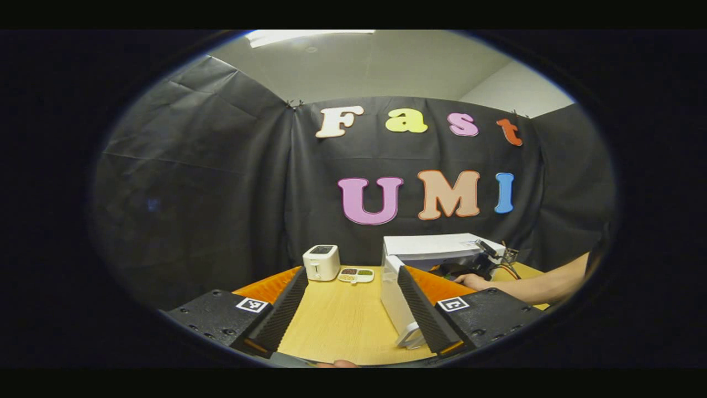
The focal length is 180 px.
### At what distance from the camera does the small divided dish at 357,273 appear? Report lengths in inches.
Its depth is about 31.5 inches.

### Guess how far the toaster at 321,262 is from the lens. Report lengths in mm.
That's 671 millimeters.

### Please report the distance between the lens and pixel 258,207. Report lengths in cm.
75.0 centimeters or so.

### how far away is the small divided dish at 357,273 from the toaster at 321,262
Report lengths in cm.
Close to 22.9 centimeters.

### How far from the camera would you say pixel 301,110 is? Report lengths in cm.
I'd say 90.8 centimeters.

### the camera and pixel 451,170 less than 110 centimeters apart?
Yes

